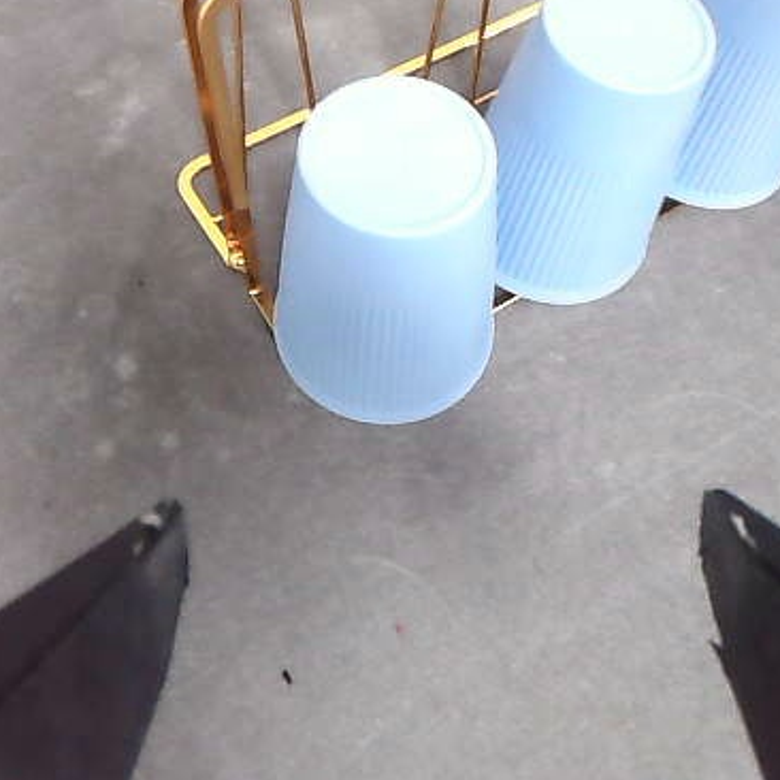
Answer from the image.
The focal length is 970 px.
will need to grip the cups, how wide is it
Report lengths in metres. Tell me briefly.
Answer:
The real width of the cups is roughly 0.060m.
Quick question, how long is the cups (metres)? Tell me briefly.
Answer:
In the real world, the longest dimension of the cups is about 0.108m.
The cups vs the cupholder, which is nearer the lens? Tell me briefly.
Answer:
Looking at the cups and the cupholder, the camera sits closer to the cups.
